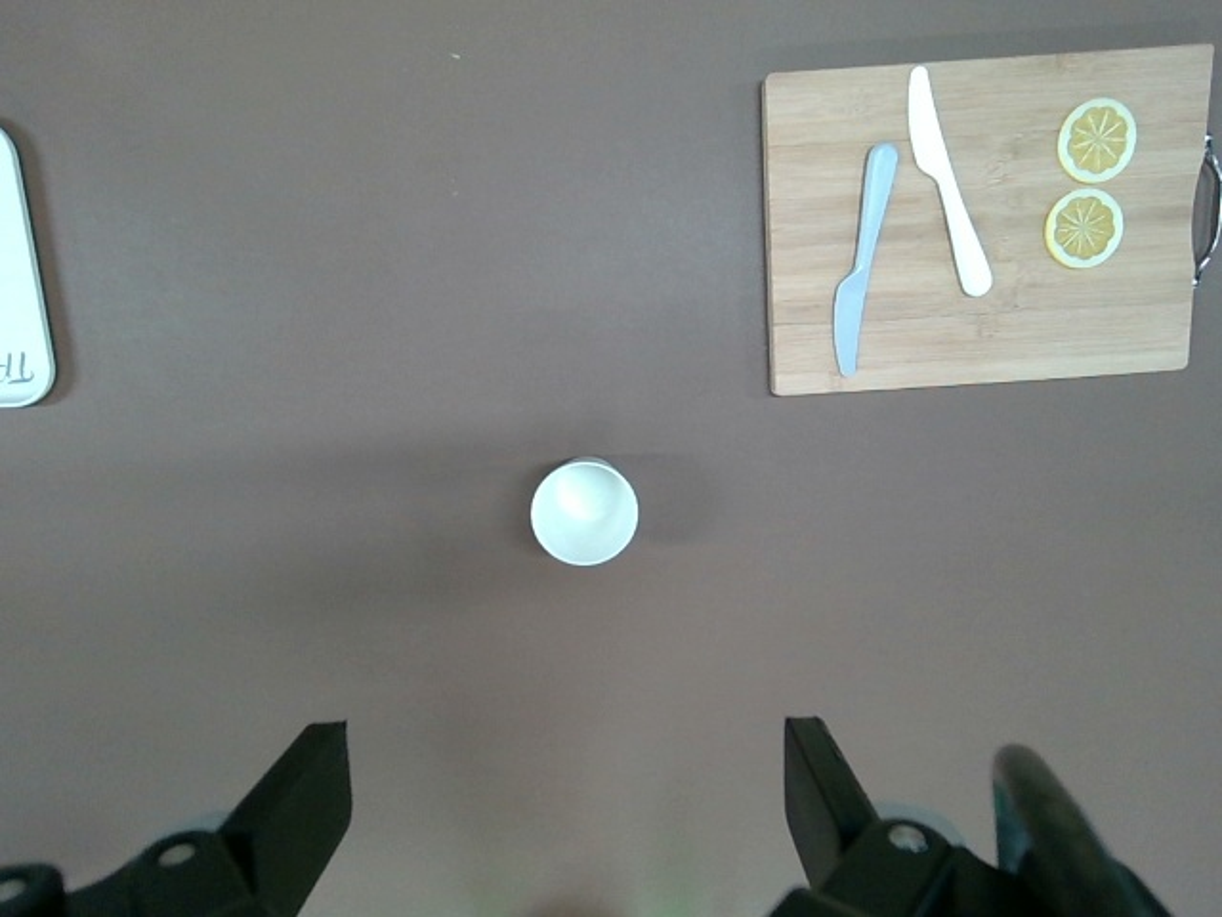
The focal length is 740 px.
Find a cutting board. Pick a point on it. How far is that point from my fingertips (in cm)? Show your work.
Where the fingertips would meet: pixel (566, 730), depth ≈ 16.4 cm
Cutting board: pixel (1051, 319), depth ≈ 57.2 cm
Ahead = object depth - fingertip depth = 57.2 - 16.4 = 40.8 cm
Right of the fingertips ≈ 35.1 cm
Down from the fingertips ≈ -17.0 cm
Total distance = √(ahead² + right² + down²) = √(40.8² + 35.1² + (-17.0)²) = 56.4 cm
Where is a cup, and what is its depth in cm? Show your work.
Pixel: (583, 507)
Edge pixels: (531, 511), (636, 511)
Span in pixels = 636 - 531 = 105 px
Real span ≈ 7.8 cm
Depth = focal length · real span / span in pixels = 740 · 7.8 / 105 = 55.0 cm
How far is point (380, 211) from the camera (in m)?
0.567
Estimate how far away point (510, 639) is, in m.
0.628
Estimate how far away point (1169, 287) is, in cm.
56.9
